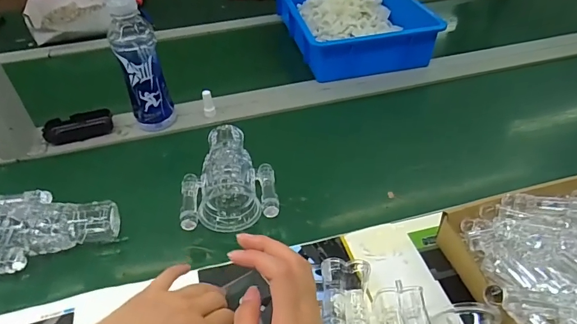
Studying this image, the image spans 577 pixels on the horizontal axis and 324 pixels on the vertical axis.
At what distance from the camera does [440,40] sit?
5.010 ft

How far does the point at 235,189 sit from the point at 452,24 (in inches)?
49.02

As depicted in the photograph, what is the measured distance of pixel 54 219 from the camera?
510 millimetres

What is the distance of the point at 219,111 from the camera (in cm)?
75.5

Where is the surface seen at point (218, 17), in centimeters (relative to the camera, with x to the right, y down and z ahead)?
(-18.7, -38.5, 109.7)

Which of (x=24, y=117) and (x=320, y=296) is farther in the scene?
(x=24, y=117)

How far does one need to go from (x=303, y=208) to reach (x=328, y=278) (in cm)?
15.1

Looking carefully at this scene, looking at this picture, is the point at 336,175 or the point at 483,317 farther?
the point at 336,175

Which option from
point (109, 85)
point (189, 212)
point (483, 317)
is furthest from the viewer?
point (109, 85)

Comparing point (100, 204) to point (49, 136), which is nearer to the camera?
point (100, 204)

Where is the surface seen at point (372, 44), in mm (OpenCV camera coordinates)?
(162, -226, 791)

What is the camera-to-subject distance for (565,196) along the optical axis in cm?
51.1

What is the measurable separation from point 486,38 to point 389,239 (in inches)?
46.99

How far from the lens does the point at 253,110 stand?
763mm

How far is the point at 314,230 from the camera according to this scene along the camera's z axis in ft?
1.836

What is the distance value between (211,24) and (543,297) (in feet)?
3.000

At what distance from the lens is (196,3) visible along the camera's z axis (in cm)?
114.7

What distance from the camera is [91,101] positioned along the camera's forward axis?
3.452 ft

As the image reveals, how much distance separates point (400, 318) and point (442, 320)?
0.137 feet

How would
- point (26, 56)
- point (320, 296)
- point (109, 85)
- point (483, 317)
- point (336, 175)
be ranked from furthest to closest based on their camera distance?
point (109, 85)
point (26, 56)
point (336, 175)
point (320, 296)
point (483, 317)

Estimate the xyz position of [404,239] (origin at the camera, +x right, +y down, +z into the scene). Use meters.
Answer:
(0.149, 0.099, 0.529)

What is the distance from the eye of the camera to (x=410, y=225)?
0.543m

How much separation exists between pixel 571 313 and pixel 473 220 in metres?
0.139
